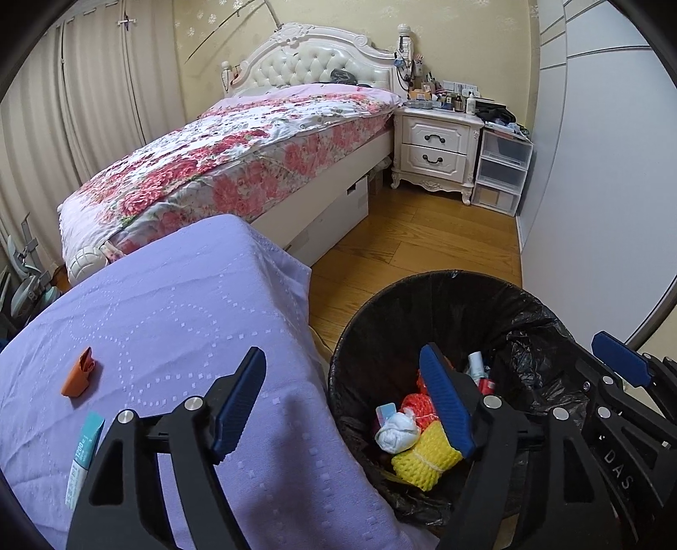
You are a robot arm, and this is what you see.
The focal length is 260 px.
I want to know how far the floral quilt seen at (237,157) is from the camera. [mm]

570 millimetres

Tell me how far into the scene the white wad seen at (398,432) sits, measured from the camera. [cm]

21.7 centimetres

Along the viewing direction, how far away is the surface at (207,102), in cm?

215.8 centimetres

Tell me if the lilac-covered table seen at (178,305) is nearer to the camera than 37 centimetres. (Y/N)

Y

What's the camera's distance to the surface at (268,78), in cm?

168.9 centimetres

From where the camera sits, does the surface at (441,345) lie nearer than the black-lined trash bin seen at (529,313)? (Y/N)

N

